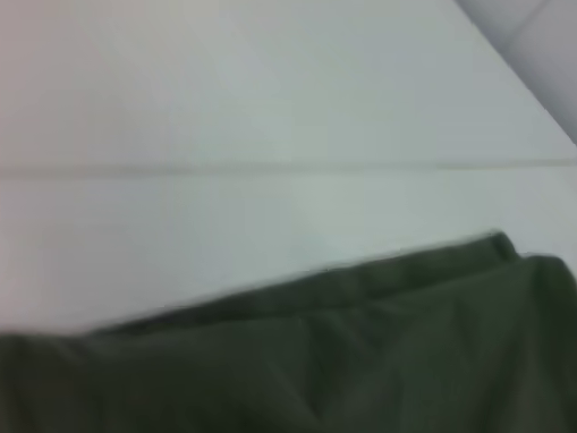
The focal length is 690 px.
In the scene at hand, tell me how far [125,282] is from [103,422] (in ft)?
0.249

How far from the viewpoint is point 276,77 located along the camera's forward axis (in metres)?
0.556

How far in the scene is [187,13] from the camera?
1.804 feet

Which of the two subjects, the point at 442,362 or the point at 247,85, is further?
the point at 247,85

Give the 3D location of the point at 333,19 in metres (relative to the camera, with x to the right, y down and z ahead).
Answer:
(0.045, -0.196, 0.692)

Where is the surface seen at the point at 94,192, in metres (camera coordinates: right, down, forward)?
(-0.104, -0.013, 0.373)

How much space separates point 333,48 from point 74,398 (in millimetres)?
451

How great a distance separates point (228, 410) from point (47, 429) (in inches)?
3.26

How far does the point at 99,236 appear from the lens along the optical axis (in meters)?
0.354

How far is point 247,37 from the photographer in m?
0.576

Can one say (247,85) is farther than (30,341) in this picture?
Yes

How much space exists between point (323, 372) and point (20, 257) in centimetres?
16.3

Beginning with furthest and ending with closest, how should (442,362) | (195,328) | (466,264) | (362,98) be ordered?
(362,98) → (466,264) → (442,362) → (195,328)

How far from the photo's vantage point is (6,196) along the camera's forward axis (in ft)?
1.118

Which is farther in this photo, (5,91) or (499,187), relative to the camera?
(499,187)

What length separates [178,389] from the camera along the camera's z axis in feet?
1.034

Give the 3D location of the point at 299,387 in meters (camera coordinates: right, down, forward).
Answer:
(0.006, 0.088, 0.354)

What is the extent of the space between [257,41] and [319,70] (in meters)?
0.060

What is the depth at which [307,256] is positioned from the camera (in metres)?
0.428

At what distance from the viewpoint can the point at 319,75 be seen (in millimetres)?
597

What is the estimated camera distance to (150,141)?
42.4 cm

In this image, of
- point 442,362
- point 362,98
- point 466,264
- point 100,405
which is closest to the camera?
point 100,405

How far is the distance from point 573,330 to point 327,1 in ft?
1.312
